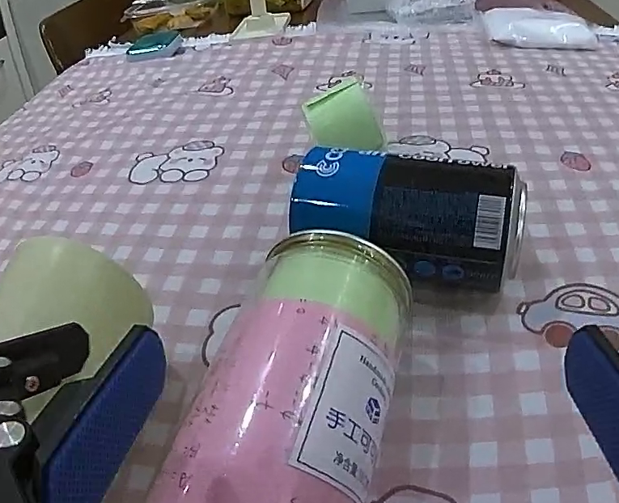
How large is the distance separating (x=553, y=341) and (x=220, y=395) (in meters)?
0.162

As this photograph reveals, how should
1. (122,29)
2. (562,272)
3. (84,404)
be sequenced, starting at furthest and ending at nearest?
(122,29), (562,272), (84,404)

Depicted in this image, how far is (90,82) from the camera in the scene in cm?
59.3

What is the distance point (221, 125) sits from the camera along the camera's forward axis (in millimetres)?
442

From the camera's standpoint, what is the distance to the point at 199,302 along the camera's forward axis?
278 mm

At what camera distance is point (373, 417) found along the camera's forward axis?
0.159m

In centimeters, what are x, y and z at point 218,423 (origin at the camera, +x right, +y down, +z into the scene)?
(-2.8, 5.2, 14.4)

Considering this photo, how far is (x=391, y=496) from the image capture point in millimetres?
181

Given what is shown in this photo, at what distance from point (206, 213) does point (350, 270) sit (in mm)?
177

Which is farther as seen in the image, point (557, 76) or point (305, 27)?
point (305, 27)

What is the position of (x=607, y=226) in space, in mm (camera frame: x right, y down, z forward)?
(186, -11, 275)

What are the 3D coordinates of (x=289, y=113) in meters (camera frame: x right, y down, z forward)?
(-0.020, -0.125, 0.443)

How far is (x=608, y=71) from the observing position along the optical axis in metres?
0.452

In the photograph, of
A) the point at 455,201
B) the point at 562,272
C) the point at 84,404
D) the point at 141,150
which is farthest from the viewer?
the point at 141,150

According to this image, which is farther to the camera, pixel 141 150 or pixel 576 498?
pixel 141 150

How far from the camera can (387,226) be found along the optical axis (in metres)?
0.229

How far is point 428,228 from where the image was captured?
8.76 inches

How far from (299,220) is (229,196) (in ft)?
0.400

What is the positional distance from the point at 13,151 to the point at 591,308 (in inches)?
21.42

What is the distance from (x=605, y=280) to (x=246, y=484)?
0.220 metres

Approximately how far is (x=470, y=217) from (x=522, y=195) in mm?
30

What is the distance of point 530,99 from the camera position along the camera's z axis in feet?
1.360

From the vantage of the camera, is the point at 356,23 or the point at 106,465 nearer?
the point at 106,465
